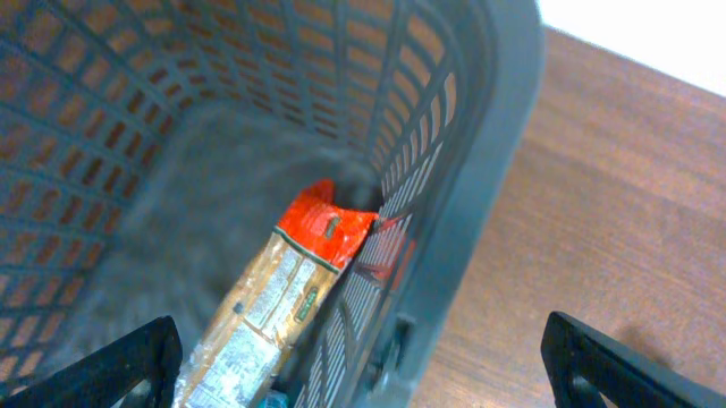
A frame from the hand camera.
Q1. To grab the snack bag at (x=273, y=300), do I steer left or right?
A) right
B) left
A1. B) left

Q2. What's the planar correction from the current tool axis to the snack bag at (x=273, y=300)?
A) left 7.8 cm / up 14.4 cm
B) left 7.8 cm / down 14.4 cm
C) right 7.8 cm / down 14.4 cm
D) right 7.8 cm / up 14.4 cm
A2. B) left 7.8 cm / down 14.4 cm

